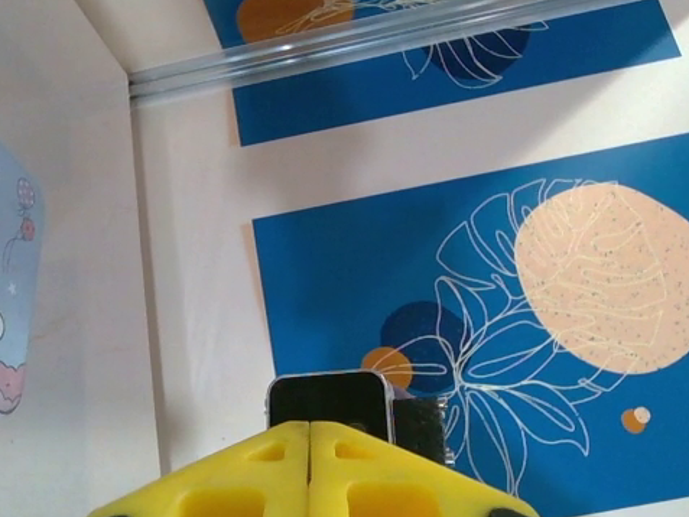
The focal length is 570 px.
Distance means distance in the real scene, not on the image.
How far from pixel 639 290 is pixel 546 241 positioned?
0.12m

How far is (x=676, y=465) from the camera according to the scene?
654 millimetres

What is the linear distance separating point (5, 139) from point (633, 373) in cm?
69.0

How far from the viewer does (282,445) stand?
0.271 ft

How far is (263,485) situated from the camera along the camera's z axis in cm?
7.2

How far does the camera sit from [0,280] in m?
0.25

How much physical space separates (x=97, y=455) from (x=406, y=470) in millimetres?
463

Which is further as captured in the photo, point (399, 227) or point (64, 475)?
point (399, 227)

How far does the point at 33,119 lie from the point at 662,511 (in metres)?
0.74

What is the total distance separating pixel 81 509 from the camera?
42.1cm

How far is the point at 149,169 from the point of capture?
78.1 centimetres

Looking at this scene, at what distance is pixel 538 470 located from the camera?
657 mm

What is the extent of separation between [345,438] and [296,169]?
71.3cm

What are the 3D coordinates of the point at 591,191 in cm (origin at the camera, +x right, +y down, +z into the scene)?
(31.7, -8.7, 75.3)

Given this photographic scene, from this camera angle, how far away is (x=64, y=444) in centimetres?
41.2

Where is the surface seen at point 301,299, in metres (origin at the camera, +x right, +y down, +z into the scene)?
(-0.056, 0.052, 0.727)

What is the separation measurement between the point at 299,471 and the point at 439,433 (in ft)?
0.45

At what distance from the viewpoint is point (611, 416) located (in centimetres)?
67.1

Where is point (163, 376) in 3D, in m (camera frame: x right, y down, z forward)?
(-0.227, 0.148, 0.703)

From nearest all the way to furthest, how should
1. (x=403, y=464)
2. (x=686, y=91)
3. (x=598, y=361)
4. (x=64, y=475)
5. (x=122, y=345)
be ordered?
(x=403, y=464), (x=64, y=475), (x=122, y=345), (x=598, y=361), (x=686, y=91)

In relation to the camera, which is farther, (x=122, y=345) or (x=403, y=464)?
(x=122, y=345)

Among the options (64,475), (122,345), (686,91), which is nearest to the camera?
(64,475)

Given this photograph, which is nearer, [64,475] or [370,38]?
[64,475]
